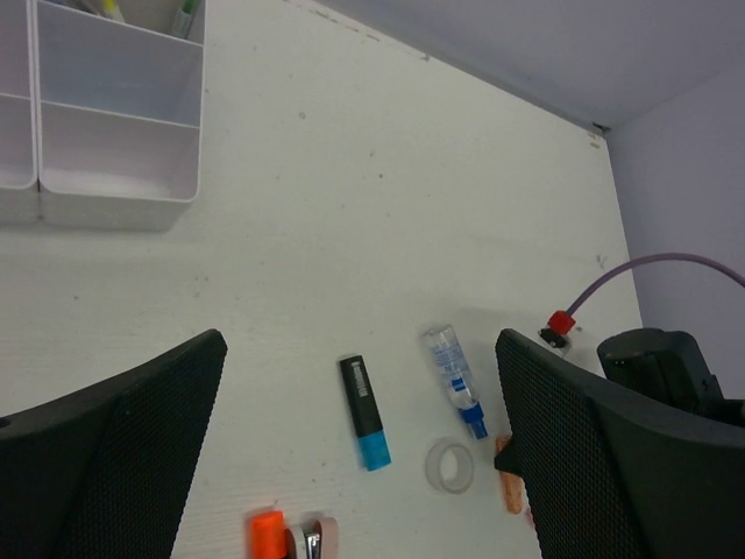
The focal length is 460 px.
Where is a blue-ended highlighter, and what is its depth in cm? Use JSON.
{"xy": [367, 410], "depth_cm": 42.5}
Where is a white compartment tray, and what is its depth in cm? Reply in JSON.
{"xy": [118, 202], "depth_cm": 30.3}
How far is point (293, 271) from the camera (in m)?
0.434
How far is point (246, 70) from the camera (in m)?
0.457
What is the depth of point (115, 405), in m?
0.092
